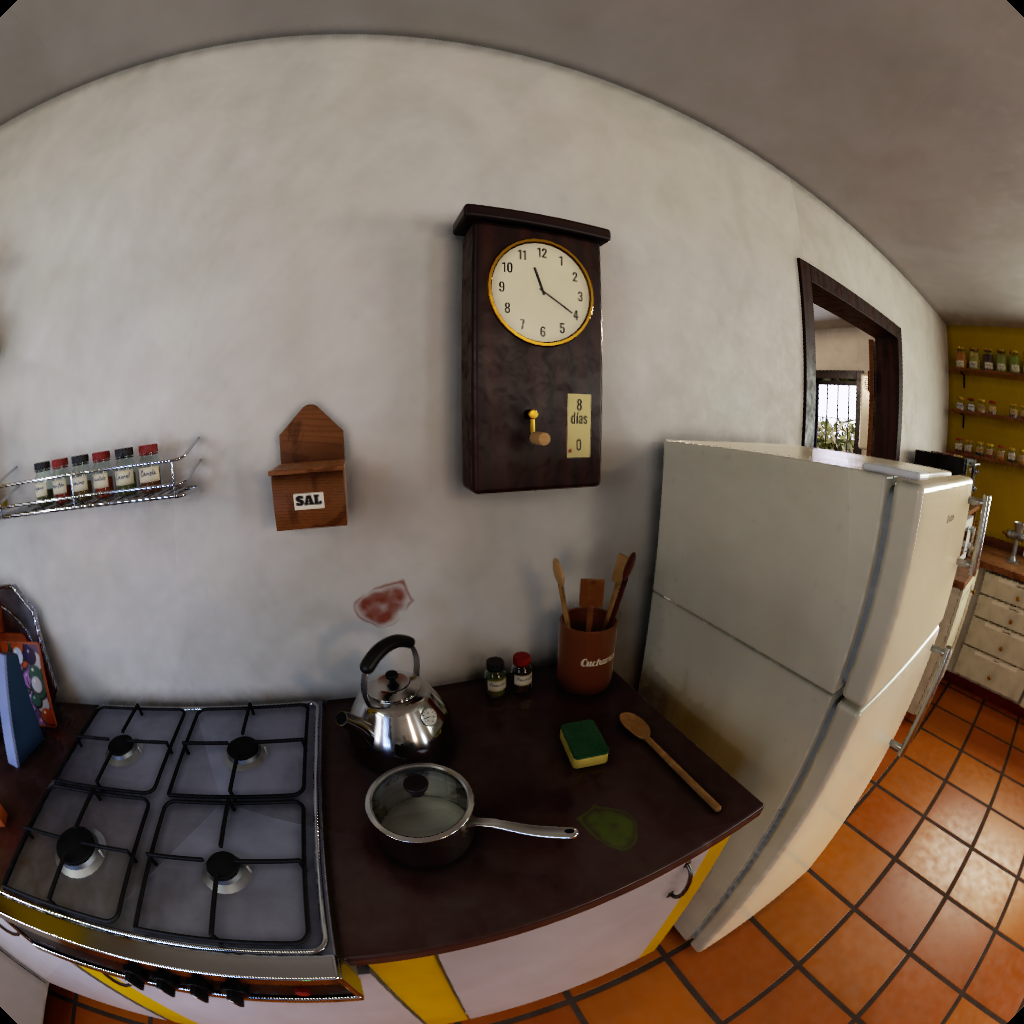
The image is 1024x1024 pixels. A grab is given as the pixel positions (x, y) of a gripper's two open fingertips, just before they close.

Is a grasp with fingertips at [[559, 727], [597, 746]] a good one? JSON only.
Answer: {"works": false, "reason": "finger_hits_object"}

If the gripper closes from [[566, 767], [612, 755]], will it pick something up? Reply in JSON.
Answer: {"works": true}

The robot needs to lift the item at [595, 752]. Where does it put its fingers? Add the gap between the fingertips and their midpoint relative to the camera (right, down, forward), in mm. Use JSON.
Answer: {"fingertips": [[564, 762], [610, 753]], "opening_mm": 87, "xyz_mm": [134, 433, 662]}

